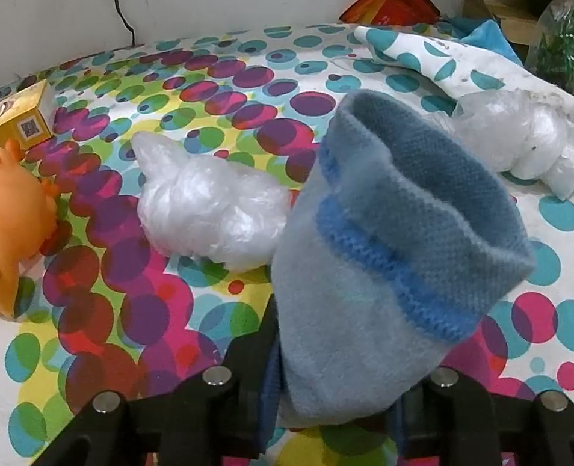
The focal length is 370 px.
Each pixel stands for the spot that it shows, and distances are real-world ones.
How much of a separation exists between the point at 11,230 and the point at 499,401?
0.642 ft

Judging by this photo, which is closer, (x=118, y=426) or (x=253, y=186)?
(x=118, y=426)

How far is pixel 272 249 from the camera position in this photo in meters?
0.136

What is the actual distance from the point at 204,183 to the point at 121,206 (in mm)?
79

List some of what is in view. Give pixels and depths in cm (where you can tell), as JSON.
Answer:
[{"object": "blue knitted sock", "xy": [395, 236], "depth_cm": 5.6}, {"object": "yellow box", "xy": [6, 128]}]

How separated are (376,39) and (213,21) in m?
0.169

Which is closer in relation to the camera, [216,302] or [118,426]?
[118,426]

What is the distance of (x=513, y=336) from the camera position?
4.74 inches

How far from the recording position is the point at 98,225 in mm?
176

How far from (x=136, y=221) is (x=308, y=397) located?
0.128 meters

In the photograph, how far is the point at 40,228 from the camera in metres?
0.158

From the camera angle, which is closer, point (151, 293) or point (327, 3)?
point (151, 293)

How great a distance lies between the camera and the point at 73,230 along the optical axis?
0.175 metres

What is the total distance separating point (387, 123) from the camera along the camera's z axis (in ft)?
0.231

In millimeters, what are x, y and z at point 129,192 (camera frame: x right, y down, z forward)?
(-87, -21, 188)

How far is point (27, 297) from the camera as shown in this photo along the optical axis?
0.495ft

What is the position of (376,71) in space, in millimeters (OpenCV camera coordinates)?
(63, -117, 244)

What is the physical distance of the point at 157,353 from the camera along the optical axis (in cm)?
13.2
